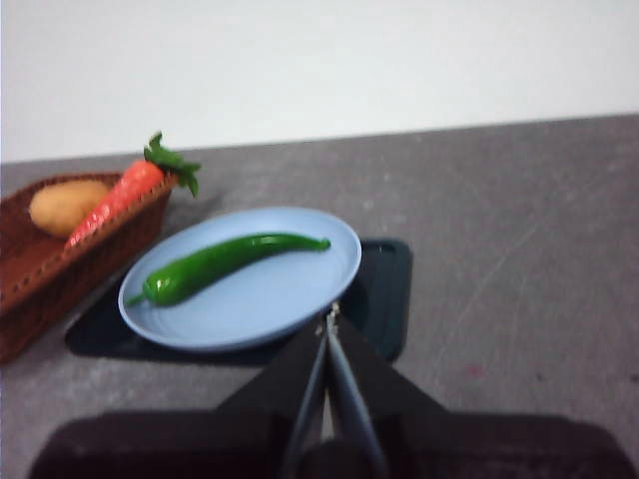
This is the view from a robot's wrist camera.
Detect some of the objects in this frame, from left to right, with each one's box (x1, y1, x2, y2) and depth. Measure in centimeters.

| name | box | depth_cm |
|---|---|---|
| brown basket | [0, 173, 177, 364] | 33.6 |
| yellow potato | [29, 180, 109, 239] | 46.1 |
| red carrot | [65, 134, 200, 247] | 47.6 |
| black tray | [65, 239, 411, 365] | 34.8 |
| light blue plate | [118, 208, 361, 352] | 36.3 |
| green chili pepper | [126, 233, 330, 305] | 36.5 |

